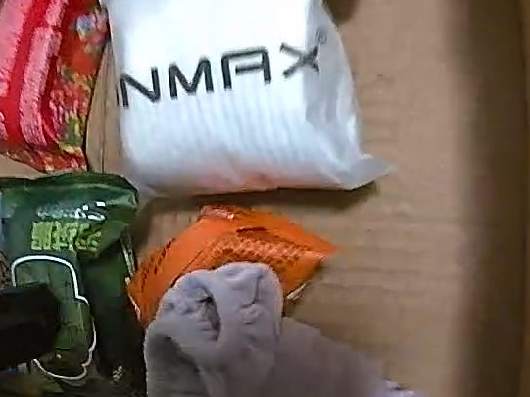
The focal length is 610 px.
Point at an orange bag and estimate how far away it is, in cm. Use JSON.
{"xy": [225, 232], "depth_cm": 22.1}
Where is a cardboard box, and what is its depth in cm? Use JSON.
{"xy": [464, 268], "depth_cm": 23.9}
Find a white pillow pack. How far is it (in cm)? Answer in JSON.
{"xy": [236, 86], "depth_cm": 20.6}
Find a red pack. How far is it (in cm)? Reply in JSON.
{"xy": [51, 29], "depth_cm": 25.2}
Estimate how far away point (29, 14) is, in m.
0.256
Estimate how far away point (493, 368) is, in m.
0.236
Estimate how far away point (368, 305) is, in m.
0.250
